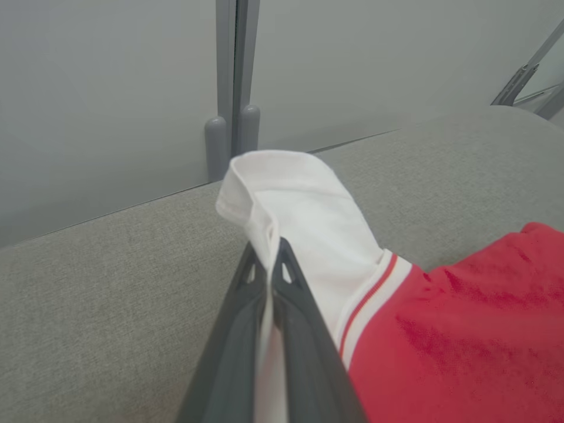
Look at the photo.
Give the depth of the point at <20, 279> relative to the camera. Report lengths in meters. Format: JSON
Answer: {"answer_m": 0.200}
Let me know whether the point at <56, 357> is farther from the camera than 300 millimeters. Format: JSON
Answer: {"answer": false}
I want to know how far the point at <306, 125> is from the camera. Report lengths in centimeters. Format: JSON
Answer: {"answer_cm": 65.5}
